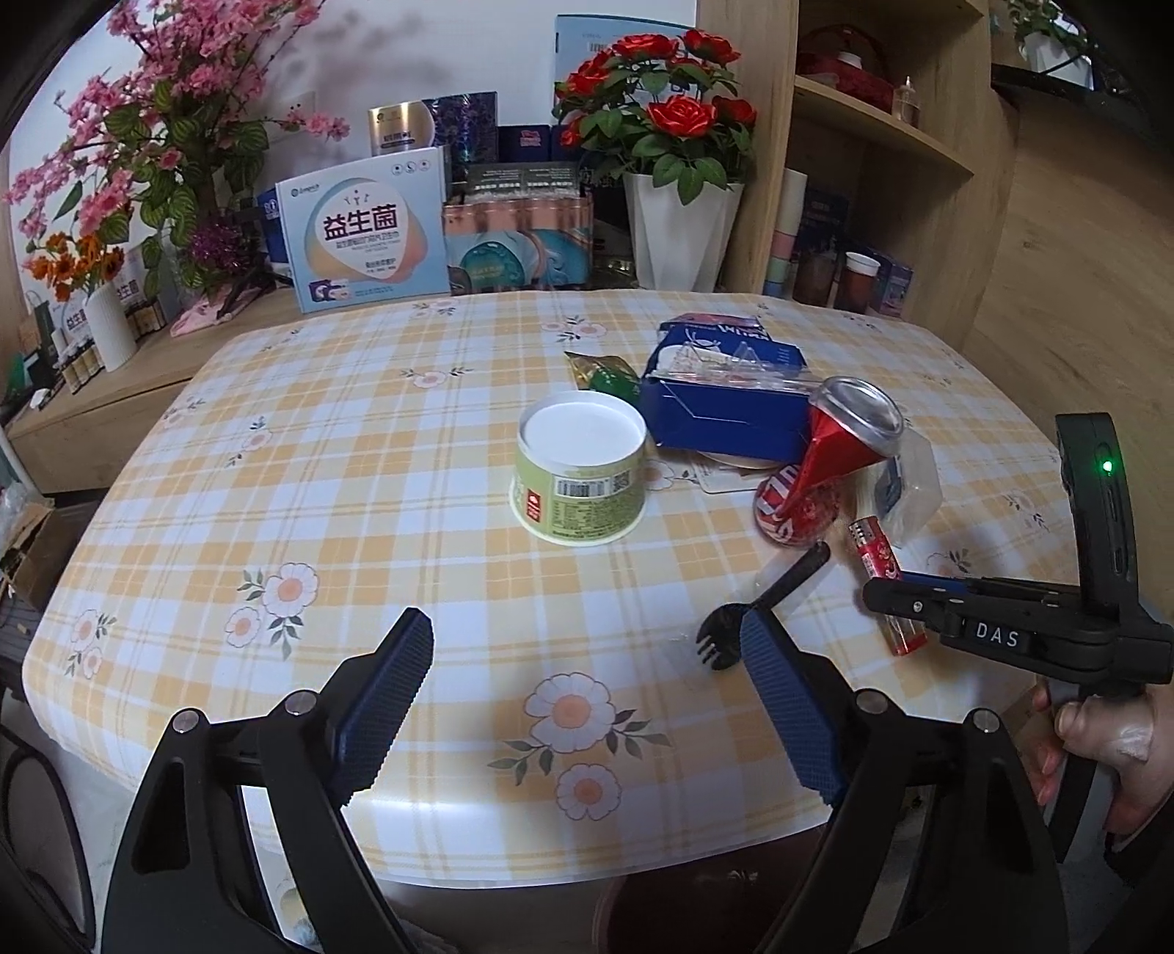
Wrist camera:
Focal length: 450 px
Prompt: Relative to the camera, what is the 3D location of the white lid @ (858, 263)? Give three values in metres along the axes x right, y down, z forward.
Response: (0.472, -0.386, 0.601)

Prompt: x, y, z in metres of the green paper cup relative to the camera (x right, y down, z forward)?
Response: (-0.003, 0.002, 0.235)

